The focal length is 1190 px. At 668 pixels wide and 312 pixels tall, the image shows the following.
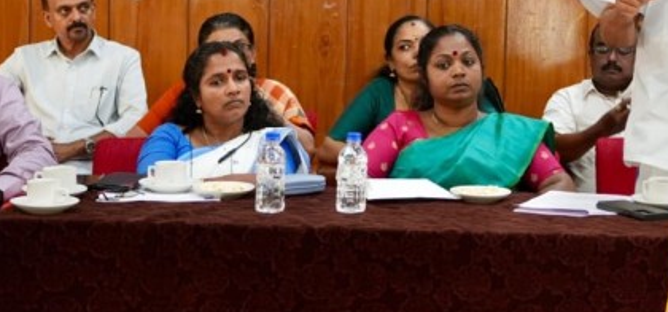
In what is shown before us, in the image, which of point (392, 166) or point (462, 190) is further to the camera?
point (392, 166)

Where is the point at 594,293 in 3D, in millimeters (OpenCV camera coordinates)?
(446, 238, 2025)

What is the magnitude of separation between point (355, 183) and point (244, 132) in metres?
1.01

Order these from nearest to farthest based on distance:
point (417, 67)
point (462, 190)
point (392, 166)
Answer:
point (462, 190) < point (392, 166) < point (417, 67)

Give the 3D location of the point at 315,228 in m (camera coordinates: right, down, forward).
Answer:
(-0.03, 0.12, 2.09)

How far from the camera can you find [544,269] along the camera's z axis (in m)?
2.04

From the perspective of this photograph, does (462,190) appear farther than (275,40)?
No

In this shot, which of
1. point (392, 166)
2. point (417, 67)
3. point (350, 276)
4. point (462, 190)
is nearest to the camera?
point (350, 276)

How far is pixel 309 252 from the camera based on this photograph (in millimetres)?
2091

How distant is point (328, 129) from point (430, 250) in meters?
2.43

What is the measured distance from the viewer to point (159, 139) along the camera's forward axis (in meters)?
3.14

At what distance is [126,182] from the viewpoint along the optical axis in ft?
8.20

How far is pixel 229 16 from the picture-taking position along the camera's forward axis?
4.09 metres

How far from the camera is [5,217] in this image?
7.12 ft

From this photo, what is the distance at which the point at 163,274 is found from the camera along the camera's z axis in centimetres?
213

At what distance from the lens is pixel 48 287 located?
2.16 m

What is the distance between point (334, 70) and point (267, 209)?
221cm

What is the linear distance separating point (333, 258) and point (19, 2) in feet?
9.05

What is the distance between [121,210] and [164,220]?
0.13 m

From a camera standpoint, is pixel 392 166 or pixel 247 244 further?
pixel 392 166

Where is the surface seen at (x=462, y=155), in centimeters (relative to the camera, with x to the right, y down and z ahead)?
(32, 0, 301)

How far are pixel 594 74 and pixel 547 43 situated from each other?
1.51 ft

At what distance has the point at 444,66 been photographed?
124 inches
